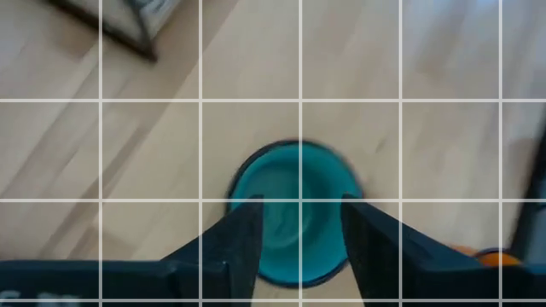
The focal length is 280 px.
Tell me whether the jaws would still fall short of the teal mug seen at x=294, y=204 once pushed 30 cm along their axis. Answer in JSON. {"result": false}
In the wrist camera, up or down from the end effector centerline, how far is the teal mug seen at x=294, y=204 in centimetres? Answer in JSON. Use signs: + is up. {"up_cm": -9.0}
